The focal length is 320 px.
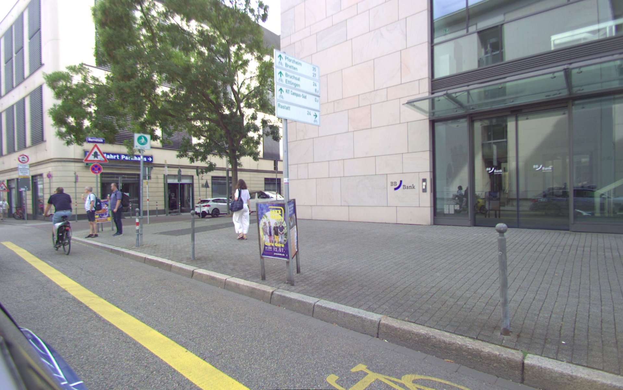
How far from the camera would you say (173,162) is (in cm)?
2911

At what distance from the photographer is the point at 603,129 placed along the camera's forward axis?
20435 mm

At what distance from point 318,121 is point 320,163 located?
7.84 meters

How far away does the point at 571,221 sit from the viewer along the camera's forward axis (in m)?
8.45

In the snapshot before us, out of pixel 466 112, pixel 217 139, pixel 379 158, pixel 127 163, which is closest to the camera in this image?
pixel 466 112

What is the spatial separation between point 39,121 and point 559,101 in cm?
3132

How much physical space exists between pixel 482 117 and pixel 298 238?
25.0ft

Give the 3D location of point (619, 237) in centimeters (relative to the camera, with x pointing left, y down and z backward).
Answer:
(-700, 94, -724)

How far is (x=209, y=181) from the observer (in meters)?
32.1

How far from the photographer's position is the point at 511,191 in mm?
24473

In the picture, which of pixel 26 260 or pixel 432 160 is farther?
pixel 432 160

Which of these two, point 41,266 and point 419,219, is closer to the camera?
point 41,266

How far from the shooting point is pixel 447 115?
32.8 ft

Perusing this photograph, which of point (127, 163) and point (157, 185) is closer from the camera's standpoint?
point (127, 163)

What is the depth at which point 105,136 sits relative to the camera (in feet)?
48.4

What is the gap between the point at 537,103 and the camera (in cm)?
875

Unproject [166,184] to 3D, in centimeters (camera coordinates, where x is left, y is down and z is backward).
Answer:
(1154, -78, -2662)

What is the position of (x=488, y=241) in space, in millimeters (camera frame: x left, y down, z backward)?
(-4145, 1046, -7390)

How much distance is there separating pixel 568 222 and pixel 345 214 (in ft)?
22.1

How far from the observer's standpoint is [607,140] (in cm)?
2030

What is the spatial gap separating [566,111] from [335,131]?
7514mm

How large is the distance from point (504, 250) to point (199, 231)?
362 inches

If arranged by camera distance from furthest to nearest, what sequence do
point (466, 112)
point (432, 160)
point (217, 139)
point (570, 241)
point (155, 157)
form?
point (155, 157)
point (217, 139)
point (432, 160)
point (466, 112)
point (570, 241)
